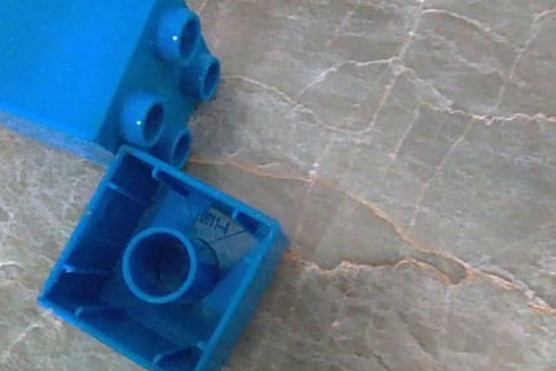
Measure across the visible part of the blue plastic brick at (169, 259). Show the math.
True span ≈ 3.1 cm
Endpoints: (120, 351), (210, 186)
Span in the image = √((210 − 120)² + (351 − 186)²) = 188 px
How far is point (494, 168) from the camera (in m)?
0.103
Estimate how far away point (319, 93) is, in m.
0.110
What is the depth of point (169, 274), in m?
0.099
